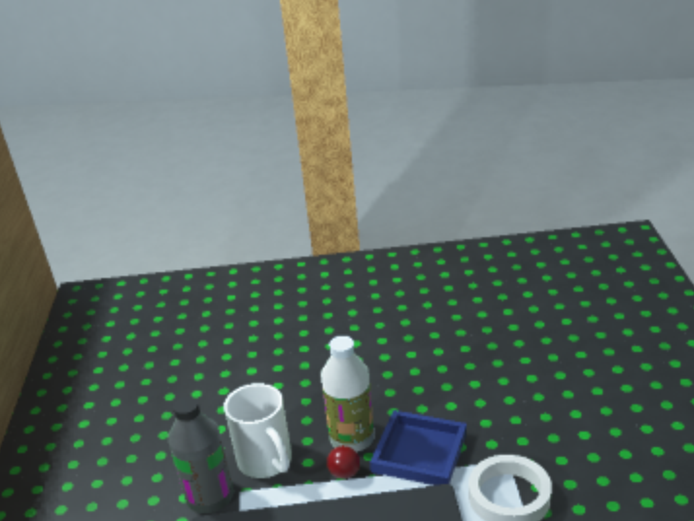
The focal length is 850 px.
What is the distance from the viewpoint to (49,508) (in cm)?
109.4

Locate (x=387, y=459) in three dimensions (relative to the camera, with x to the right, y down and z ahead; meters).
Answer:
(0.054, 0.264, 1.115)

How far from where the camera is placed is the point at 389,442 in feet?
3.748

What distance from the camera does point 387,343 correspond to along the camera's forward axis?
1.330 metres

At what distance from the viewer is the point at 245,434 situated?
1068mm

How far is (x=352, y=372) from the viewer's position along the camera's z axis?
3.532ft

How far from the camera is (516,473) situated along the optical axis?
42.37 inches

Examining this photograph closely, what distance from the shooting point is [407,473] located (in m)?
1.079

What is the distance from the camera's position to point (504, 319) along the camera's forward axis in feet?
4.445
